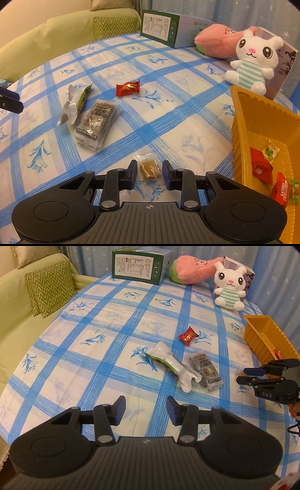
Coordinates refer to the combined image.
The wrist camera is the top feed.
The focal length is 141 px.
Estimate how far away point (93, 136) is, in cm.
17.6
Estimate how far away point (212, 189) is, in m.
0.068
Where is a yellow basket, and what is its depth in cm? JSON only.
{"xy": [241, 142], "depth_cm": 12.3}
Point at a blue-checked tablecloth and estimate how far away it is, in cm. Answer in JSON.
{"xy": [150, 129], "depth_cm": 21.1}
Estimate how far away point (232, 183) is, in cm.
7.0
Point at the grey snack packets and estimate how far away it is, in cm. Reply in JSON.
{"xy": [96, 124], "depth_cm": 18.6}
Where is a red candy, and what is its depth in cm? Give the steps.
Pixel: (128, 87)
Edge pixels: (115, 91), (139, 86)
Size in the image = √((139 − 115)² + (91 − 86)²) = 25 px
Real size ≈ 4.6 cm
Distance from the camera = focal length × real size / size in the image = 141 × 4.6 / 25 = 25.9 cm
